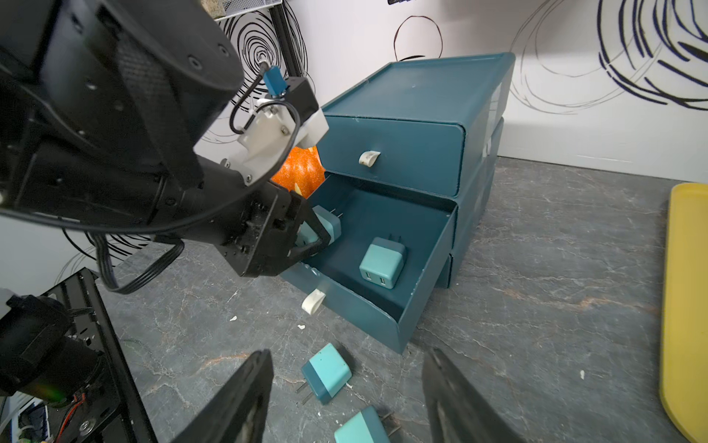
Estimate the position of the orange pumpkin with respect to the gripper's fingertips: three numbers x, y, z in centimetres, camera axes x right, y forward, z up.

[-8.9, 38.2, 13.3]

